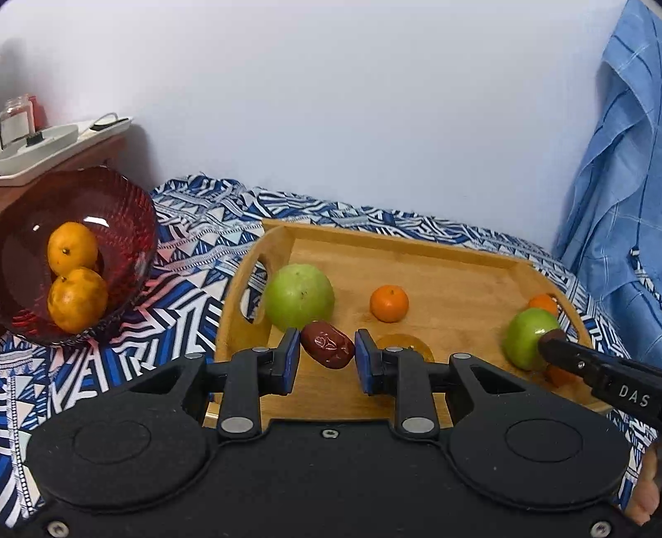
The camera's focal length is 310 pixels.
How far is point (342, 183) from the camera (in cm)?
56.2
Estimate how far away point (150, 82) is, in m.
0.445
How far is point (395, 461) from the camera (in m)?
0.050
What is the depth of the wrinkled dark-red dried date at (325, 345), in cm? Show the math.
Physical size ~ 1.8 cm
Endpoints: (315, 360), (337, 329)
Apparent size = sqrt((337 - 315)**2 + (360 - 329)**2) = 38 px
Depth = focal length * physical size / apparent size = 310 * 1.8 / 38 = 14.7 cm
